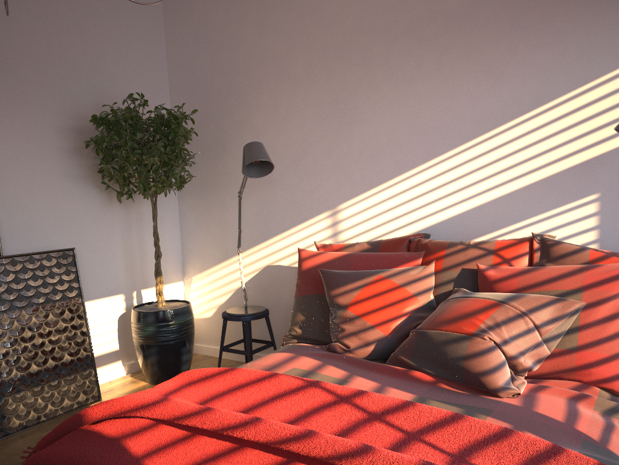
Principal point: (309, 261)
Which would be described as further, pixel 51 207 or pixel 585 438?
pixel 51 207

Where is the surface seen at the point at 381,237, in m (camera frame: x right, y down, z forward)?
(0.46, -0.16, 3.44)

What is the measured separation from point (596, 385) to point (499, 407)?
0.50 m

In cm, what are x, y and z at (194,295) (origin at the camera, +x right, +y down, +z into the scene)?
(-96, 28, 446)

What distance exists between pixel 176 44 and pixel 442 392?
3.46 metres

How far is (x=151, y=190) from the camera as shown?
3.53m

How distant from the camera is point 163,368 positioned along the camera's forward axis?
3728 mm

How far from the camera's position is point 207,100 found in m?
4.10

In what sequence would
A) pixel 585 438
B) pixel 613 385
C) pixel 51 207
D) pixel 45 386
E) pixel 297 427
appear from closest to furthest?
1. pixel 297 427
2. pixel 585 438
3. pixel 613 385
4. pixel 45 386
5. pixel 51 207

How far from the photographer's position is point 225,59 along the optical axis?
3.95 meters

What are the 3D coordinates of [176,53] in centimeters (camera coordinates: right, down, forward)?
(-105, -164, 422)

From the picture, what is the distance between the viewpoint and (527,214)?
293 cm

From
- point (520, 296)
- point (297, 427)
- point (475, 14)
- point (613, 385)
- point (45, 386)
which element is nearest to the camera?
point (297, 427)

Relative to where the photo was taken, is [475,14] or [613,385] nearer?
[613,385]

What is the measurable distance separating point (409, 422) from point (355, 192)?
212cm

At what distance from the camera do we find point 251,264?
4.07 meters

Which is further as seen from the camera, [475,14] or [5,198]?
[5,198]

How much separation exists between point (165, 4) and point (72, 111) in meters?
1.26

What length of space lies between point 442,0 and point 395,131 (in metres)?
0.76

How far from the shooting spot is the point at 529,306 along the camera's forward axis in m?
2.17

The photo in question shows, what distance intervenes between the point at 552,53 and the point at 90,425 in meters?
2.78

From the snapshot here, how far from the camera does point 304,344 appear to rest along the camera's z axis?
9.08ft

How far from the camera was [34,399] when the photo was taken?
319 cm
